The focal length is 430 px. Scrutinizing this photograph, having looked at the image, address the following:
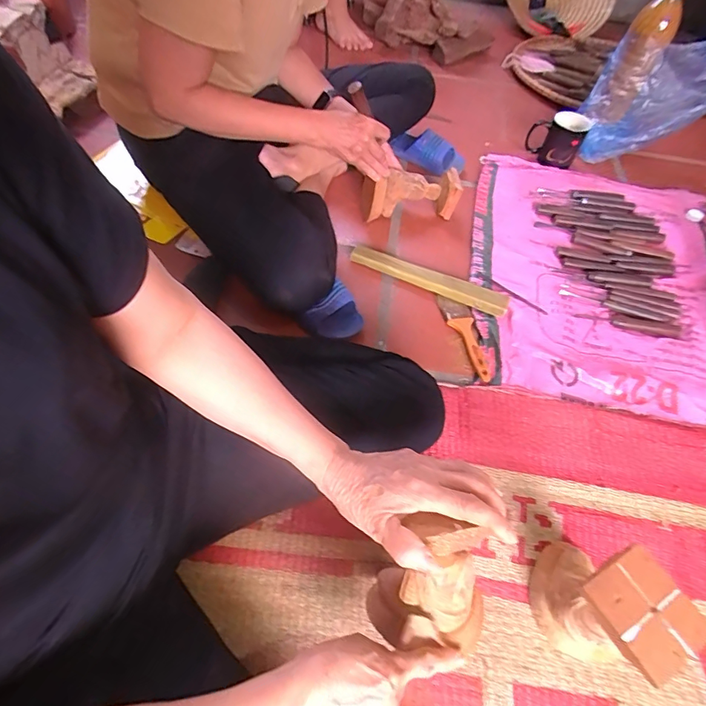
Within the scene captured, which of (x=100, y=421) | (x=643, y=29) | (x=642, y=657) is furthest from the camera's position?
(x=643, y=29)

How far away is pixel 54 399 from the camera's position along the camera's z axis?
0.229m

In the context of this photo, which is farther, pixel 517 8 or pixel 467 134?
pixel 517 8

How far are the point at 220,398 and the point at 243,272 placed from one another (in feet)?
1.071

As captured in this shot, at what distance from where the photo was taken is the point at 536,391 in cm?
63.0

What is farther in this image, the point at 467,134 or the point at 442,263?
the point at 467,134

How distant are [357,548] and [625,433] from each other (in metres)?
0.405

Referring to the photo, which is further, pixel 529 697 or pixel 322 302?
pixel 322 302

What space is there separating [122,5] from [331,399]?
0.595 metres

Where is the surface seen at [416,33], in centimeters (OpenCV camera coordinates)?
(17.3, -87.2, 116.2)

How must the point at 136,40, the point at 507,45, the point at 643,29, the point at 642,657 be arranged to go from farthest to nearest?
the point at 507,45
the point at 643,29
the point at 136,40
the point at 642,657

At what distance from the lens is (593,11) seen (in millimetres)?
1200

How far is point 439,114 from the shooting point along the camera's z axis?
3.376 feet

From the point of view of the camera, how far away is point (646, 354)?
0.676 meters

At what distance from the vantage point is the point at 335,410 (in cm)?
45.7

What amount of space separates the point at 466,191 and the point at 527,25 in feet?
2.880

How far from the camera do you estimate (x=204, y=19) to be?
0.508m

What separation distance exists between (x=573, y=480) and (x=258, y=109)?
68.5 centimetres

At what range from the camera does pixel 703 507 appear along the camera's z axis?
0.548 m

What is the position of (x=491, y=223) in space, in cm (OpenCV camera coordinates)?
(27.3, -25.4, 83.4)

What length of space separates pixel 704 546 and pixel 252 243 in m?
0.706

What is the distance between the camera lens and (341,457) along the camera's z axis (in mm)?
380

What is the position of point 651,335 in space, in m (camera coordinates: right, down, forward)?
(0.491, -0.029, 0.700)
